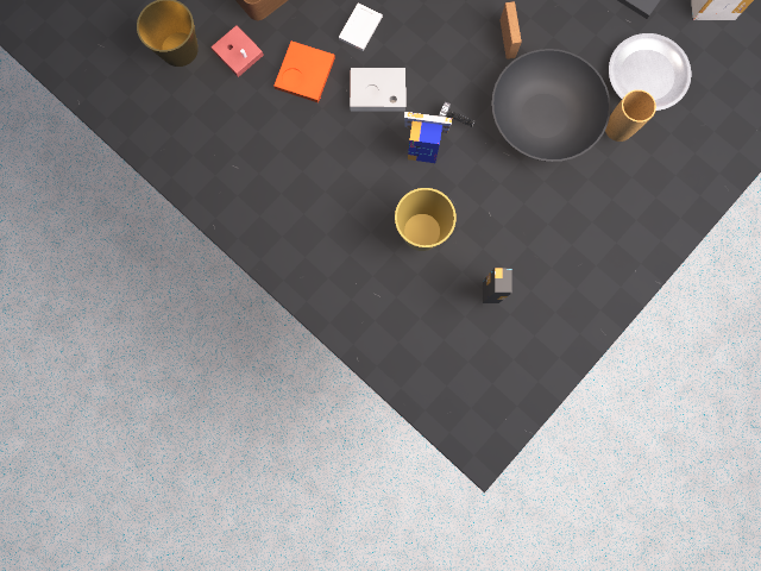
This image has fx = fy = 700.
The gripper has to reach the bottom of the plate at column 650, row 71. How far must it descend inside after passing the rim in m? Around 0.011 m
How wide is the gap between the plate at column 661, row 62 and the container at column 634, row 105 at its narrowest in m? Around 0.012 m
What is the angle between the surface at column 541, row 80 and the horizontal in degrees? Around 31 deg
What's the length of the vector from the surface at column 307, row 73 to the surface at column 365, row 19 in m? Around 0.138 m
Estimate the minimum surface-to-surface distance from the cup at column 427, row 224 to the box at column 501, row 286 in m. Around 0.080 m
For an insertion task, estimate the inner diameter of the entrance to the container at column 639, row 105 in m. Around 0.048 m
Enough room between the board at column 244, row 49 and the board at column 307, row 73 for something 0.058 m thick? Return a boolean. False
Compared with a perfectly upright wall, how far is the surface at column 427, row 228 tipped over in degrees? Around 90 deg
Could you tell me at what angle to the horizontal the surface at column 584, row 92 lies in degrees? Around 42 deg
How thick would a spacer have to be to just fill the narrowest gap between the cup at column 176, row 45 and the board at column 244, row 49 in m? Around 0.023 m
